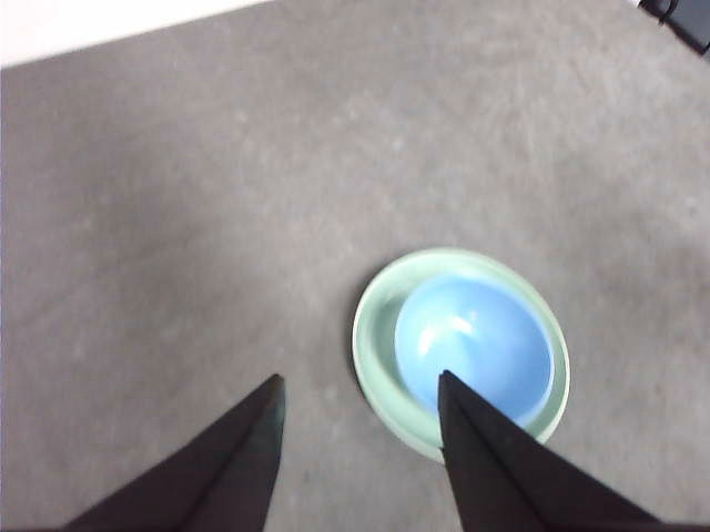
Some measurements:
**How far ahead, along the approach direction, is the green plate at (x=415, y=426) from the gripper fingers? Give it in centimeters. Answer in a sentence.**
The approach-axis offset between the TCP and the green plate at (x=415, y=426) is 24.5 centimetres.

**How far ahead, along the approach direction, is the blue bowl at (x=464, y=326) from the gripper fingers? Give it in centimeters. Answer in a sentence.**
The approach-axis offset between the TCP and the blue bowl at (x=464, y=326) is 31.9 centimetres.

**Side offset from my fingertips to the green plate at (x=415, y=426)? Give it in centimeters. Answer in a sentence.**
Relative to the jaws, the side-to-side position of the green plate at (x=415, y=426) is 4.3 centimetres right.

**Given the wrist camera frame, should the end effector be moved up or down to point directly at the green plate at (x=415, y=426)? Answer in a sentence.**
Pointing the TCP at the green plate at (x=415, y=426) means moving it in the image down.

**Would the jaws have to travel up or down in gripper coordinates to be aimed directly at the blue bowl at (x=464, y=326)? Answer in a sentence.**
For pointing at the blue bowl at (x=464, y=326), the required vertical shift in the gripper's frame is down.

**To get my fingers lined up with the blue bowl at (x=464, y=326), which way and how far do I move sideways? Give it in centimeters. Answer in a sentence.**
The left-right offset of the blue bowl at (x=464, y=326) with respect to the end effector is 9.4 centimetres right.

